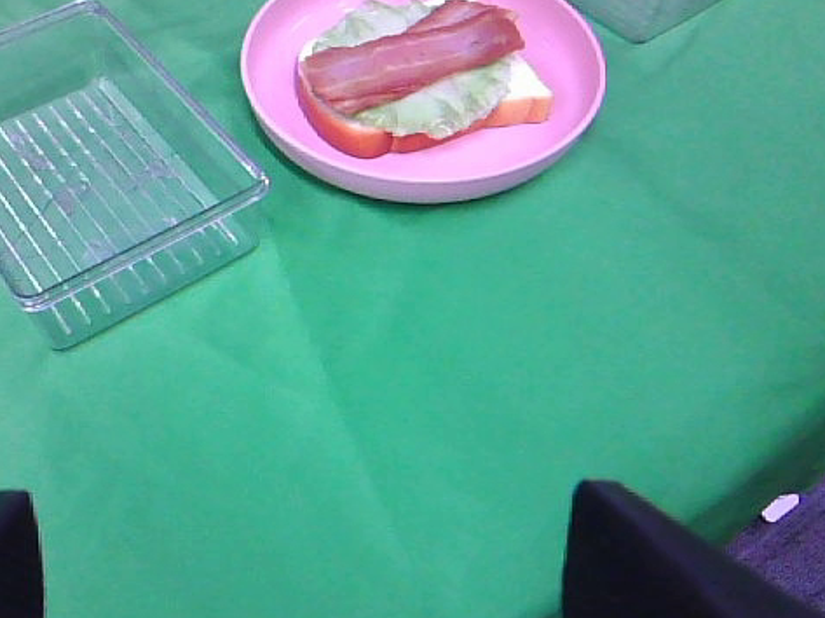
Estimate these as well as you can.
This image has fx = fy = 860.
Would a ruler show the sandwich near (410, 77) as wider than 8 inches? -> No
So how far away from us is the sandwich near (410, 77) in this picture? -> 19.4 inches
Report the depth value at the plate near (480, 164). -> 19.2 inches
